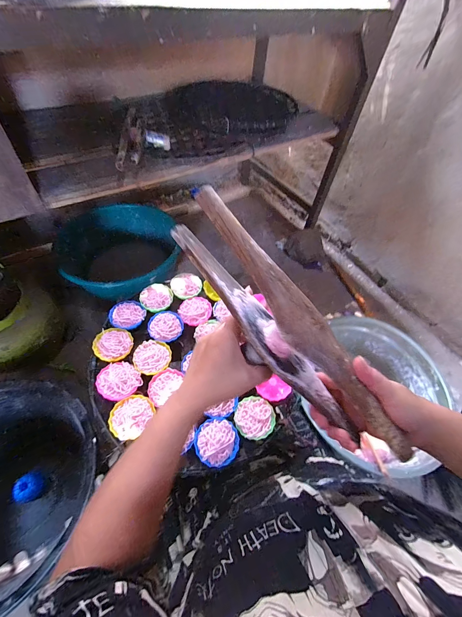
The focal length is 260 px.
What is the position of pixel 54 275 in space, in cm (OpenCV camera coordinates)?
(-58.1, -10.8, 86.9)

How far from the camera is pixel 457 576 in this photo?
0.20 metres

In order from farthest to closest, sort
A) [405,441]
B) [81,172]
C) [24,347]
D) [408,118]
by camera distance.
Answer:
[408,118], [24,347], [81,172], [405,441]

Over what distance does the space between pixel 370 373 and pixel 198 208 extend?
124.9 cm

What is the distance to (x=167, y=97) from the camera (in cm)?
75.3

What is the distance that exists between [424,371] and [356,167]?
0.77 metres

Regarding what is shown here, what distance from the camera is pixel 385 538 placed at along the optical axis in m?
0.23

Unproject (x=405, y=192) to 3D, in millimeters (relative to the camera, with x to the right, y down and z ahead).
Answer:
(600, -400, 908)

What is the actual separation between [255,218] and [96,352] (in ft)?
3.66

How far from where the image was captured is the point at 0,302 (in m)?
0.67

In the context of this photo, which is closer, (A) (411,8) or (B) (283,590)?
(B) (283,590)

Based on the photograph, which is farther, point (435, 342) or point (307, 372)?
point (435, 342)

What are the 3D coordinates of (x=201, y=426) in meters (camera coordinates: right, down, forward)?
(-0.043, 0.172, 0.386)

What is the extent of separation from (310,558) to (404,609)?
2.78 inches

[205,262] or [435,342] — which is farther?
[435,342]

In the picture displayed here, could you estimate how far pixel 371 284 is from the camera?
1127 mm

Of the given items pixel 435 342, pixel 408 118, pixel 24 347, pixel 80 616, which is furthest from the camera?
pixel 435 342

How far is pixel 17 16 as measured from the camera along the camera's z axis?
1.191 feet

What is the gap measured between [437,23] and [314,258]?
0.72m

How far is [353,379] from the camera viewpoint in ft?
0.84

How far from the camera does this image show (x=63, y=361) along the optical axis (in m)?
0.83

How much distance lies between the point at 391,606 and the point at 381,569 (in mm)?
21

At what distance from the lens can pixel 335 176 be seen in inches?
43.03
